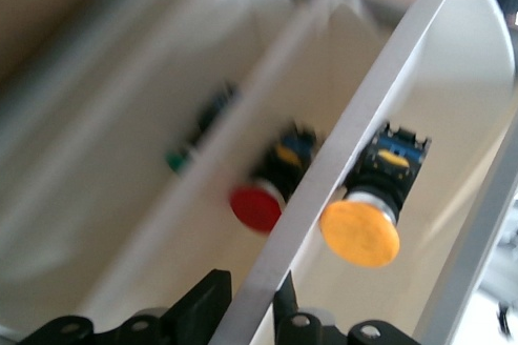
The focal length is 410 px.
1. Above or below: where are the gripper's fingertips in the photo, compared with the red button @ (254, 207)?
below
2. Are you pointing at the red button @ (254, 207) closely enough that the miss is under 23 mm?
yes
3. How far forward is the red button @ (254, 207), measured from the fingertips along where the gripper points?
8.2 cm
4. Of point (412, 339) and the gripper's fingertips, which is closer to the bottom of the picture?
point (412, 339)
